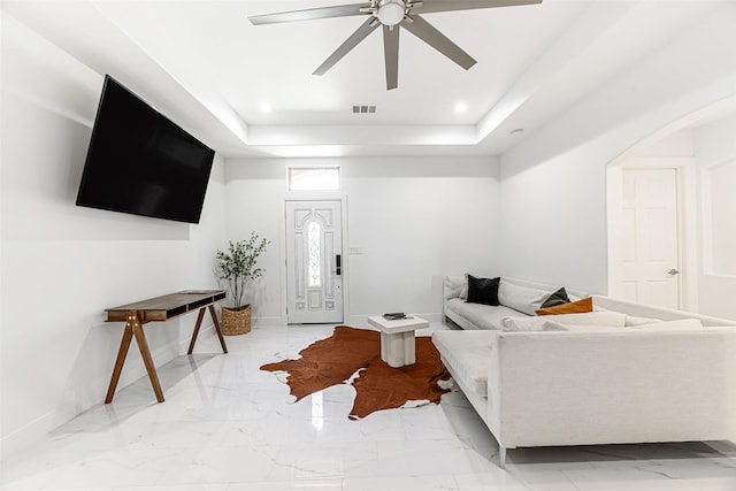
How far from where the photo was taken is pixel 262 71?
11.4 feet

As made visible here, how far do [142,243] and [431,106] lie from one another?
11.9 feet

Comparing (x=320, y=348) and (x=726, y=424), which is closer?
(x=726, y=424)

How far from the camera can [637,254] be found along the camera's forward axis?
150 inches

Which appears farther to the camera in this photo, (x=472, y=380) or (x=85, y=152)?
(x=85, y=152)

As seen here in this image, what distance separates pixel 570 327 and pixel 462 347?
899 millimetres

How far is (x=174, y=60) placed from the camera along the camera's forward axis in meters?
3.03

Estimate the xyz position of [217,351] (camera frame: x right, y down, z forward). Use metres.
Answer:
(-1.82, 1.28, 4.27)

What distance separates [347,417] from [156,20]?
3259 mm

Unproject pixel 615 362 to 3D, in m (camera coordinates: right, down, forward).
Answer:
(1.33, 0.63, 1.88)

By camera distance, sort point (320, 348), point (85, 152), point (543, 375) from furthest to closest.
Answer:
point (320, 348) > point (85, 152) > point (543, 375)

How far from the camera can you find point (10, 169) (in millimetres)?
2180

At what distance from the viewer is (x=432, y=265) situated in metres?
5.76

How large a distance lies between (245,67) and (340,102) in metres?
1.22

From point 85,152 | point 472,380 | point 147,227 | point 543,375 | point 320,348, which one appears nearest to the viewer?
point 543,375

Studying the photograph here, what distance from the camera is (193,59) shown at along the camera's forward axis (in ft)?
10.7

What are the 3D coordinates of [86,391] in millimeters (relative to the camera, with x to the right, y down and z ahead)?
(-2166, 1125, 2709)

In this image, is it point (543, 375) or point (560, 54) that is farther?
point (560, 54)

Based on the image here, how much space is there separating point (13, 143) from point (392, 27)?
247cm

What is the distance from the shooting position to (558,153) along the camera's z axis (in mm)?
4020

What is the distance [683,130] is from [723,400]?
3102mm

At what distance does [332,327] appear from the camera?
18.1 ft

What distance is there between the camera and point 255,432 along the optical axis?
7.75ft
